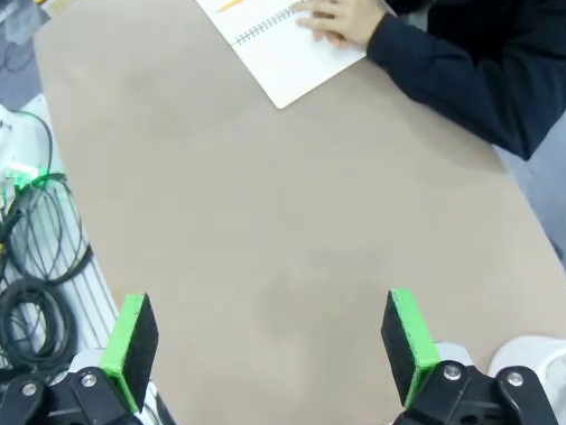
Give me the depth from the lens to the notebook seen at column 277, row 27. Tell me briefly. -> Looks like 60.3 cm.
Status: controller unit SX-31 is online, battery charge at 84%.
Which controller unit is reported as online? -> The controller unit reported as online is SX-31.
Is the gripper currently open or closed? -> The gripper is open.
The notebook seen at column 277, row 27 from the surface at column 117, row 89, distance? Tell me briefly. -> 28.2 cm or so.
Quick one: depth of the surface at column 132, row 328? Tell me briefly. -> Estimated at 11.3 cm.
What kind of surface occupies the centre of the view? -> The centre of the view is occupied by a plain, beige tabletop.
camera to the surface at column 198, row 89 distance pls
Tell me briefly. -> Roughly 60.2 cm.
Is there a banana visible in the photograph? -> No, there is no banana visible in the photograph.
